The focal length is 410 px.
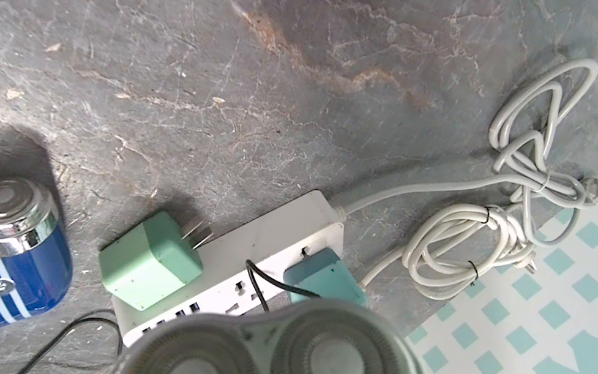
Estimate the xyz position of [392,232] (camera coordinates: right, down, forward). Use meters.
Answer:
(0.088, 0.041, 0.406)

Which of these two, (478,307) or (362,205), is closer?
(362,205)

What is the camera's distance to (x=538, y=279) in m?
0.69

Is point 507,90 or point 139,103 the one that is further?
point 507,90

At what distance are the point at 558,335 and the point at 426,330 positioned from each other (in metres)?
0.18

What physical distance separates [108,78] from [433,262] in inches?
15.01

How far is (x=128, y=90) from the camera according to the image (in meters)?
0.18

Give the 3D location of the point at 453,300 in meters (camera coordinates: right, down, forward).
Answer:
(0.259, 0.181, 0.726)

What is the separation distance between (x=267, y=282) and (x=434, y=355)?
0.53 m

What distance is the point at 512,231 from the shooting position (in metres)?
0.49

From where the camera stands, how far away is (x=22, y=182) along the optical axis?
0.16m

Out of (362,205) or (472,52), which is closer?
(472,52)

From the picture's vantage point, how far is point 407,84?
27.5 centimetres

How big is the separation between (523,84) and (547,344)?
459mm

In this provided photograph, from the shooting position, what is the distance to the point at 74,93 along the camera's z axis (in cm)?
16.4

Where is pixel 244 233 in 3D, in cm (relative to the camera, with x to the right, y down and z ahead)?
(-3.8, 2.9, 27.4)

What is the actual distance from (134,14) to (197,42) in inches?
1.18

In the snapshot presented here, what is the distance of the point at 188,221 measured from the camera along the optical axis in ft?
0.81

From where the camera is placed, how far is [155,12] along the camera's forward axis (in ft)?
0.53

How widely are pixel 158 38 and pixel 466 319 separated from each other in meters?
0.68

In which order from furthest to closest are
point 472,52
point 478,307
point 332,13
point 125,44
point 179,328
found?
point 478,307 > point 472,52 > point 332,13 > point 125,44 > point 179,328

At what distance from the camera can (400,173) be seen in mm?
342

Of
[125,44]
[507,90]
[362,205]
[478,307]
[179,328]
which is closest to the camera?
[179,328]
